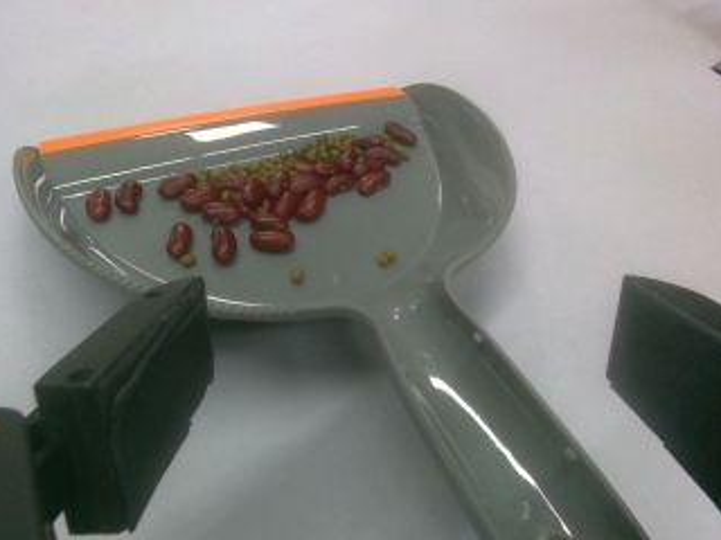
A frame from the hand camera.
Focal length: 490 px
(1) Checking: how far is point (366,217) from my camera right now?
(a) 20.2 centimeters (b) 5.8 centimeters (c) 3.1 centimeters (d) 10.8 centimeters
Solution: a
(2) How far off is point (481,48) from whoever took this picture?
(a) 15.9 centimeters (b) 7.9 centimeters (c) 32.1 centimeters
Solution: c
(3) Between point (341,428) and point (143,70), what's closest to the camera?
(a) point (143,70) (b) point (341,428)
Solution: b
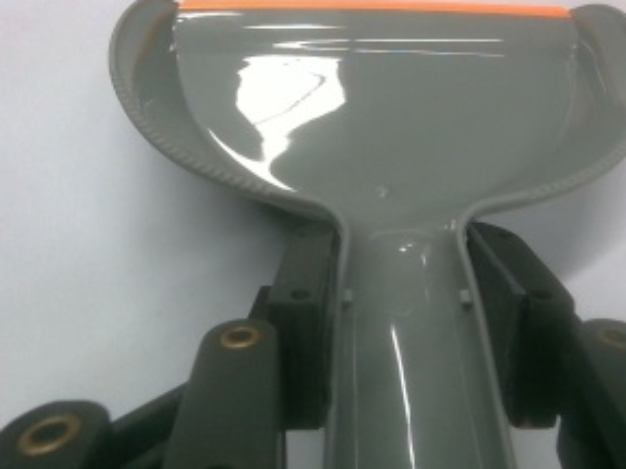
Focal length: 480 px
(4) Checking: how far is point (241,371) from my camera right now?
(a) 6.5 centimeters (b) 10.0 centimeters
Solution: a
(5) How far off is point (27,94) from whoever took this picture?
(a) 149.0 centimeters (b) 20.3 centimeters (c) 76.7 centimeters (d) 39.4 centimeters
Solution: b
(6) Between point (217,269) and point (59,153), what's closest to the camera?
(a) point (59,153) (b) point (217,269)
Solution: b
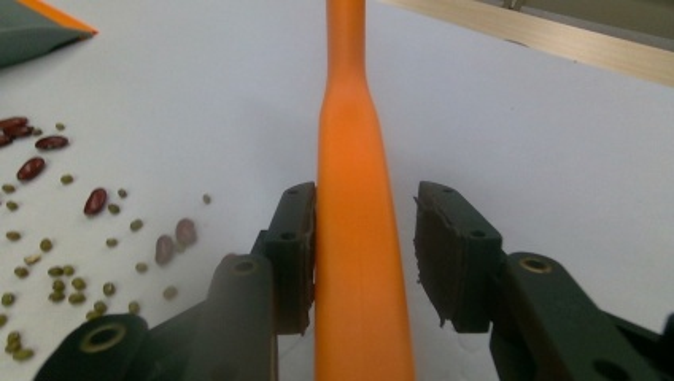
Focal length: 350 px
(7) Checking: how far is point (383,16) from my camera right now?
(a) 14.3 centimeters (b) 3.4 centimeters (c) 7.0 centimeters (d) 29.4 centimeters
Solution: d
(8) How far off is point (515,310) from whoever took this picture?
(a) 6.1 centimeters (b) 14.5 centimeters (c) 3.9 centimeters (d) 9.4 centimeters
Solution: a
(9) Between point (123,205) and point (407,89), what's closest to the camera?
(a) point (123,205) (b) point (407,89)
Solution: a
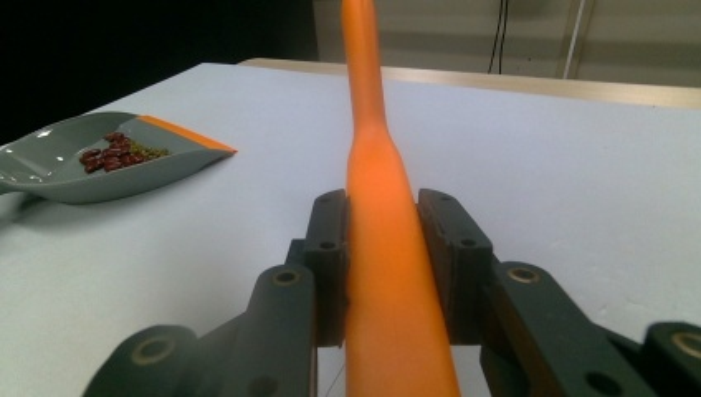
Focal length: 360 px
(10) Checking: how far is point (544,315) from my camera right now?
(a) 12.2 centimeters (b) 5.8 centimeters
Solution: b
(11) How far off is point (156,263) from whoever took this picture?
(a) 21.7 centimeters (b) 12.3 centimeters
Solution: a
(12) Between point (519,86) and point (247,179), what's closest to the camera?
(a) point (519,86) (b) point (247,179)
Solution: b
